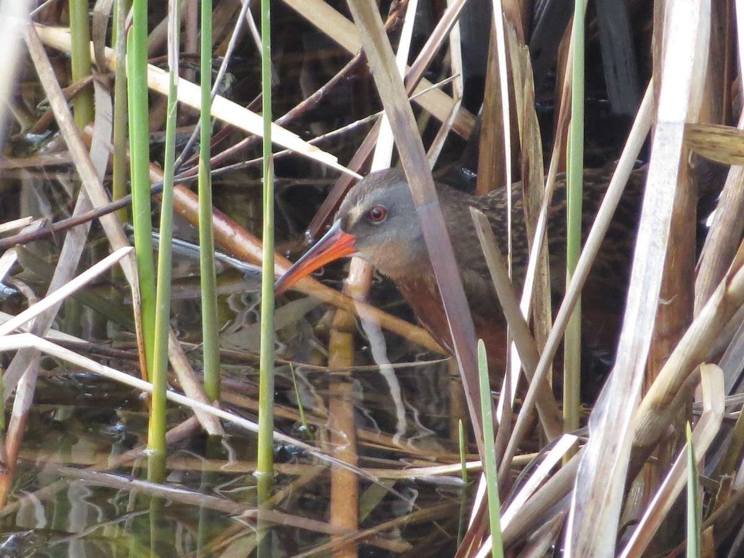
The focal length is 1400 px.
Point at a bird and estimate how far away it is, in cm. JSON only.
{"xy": [411, 269], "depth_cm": 60.3}
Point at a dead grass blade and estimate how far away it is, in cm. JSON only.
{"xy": [218, 103], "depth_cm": 60.3}
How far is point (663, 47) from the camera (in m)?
0.41
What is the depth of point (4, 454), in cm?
51.2
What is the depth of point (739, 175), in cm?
43.5
